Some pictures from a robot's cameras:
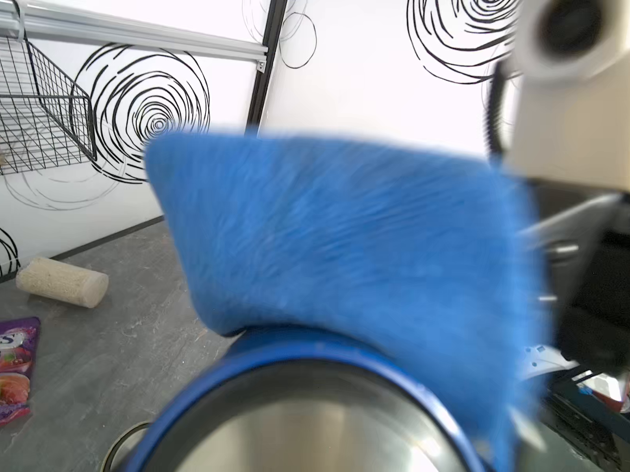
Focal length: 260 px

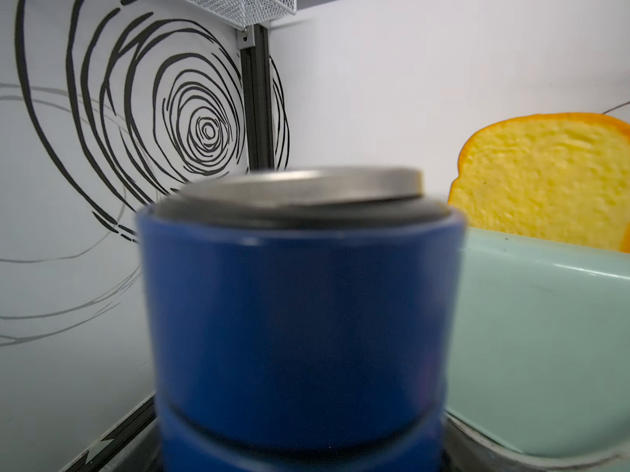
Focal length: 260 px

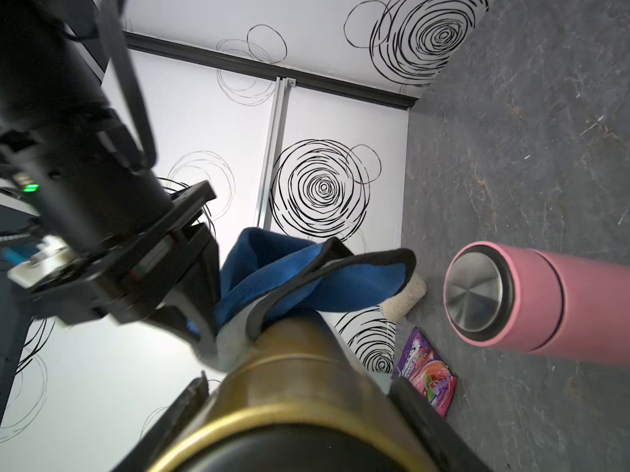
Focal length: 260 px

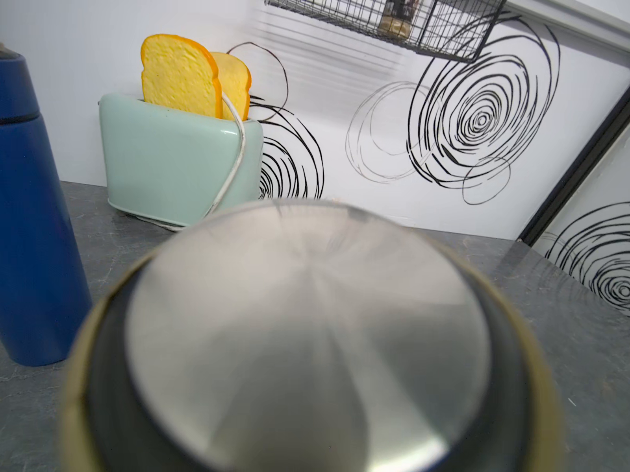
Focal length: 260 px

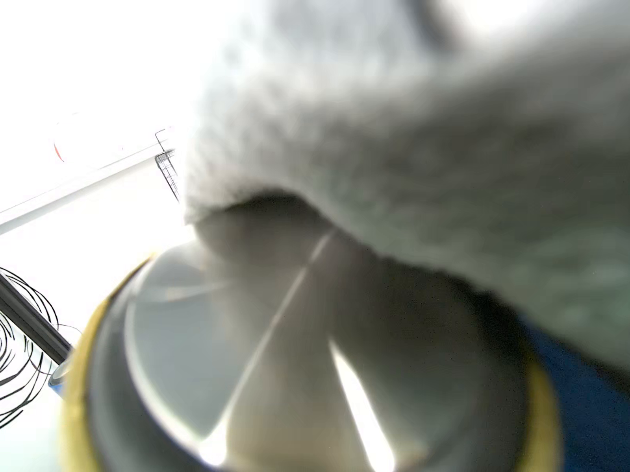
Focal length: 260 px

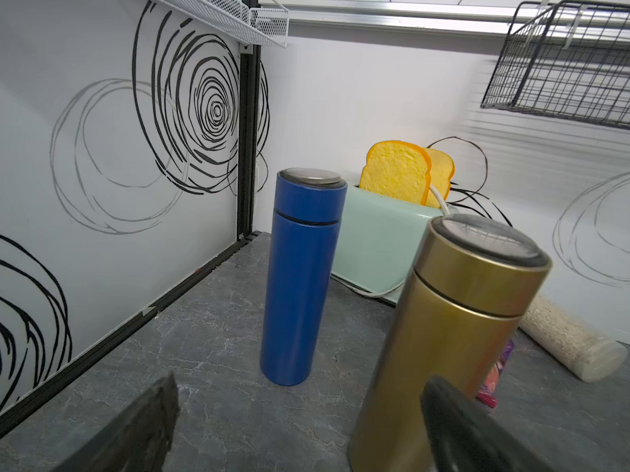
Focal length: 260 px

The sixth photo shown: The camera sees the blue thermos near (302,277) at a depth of 242 millimeters.
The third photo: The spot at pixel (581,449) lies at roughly 298 millimeters from the camera.
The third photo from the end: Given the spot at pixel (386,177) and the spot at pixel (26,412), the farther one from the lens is the spot at pixel (386,177).
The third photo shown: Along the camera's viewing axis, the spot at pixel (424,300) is 623 millimeters out.
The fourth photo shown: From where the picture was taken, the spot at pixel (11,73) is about 136 millimeters away.
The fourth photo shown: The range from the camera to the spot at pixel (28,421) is 183 millimeters.
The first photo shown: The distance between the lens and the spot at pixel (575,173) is 131 millimeters.
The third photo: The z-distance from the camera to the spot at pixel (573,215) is 345 millimeters.
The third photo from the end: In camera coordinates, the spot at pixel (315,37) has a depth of 449 millimeters.
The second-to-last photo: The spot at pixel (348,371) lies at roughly 84 millimeters from the camera.
